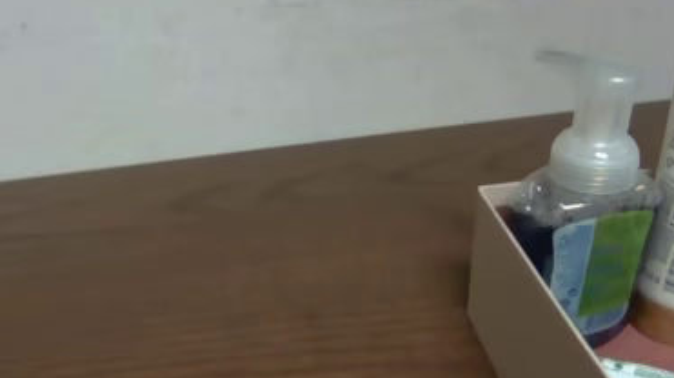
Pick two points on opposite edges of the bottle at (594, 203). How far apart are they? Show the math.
Real span: about 6.8 cm
Opposite edges: (522, 182), (651, 220)
Apparent span = sqrt((651 - 522)^2 + (220 - 182)^2) = 134 px
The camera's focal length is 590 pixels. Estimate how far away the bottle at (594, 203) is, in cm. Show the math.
Depth = focal length * real span / apparent span = 590 * 6.8 / 134 = 29.9 cm
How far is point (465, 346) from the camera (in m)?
0.36
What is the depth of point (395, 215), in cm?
49.5
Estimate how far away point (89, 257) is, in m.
0.46
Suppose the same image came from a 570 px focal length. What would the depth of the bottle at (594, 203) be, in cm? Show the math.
Depth = focal length * real span / apparent span = 570 * 6.8 / 134 = 28.9 cm
